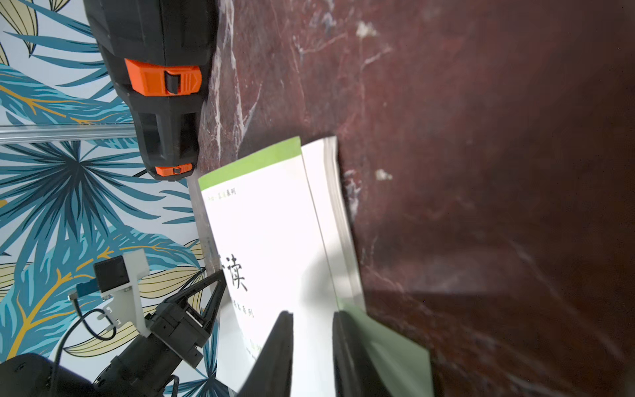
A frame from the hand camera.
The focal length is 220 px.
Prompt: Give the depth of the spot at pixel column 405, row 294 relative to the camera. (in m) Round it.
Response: Approximately 0.07 metres.

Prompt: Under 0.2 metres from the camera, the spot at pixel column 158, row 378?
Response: no

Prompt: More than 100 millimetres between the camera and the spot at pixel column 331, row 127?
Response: no

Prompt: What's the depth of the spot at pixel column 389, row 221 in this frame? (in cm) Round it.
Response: 7 centimetres from the camera.

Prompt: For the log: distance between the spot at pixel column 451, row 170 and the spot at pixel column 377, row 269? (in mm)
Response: I get 40 millimetres.

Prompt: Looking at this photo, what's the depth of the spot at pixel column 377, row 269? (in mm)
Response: Around 77 millimetres.

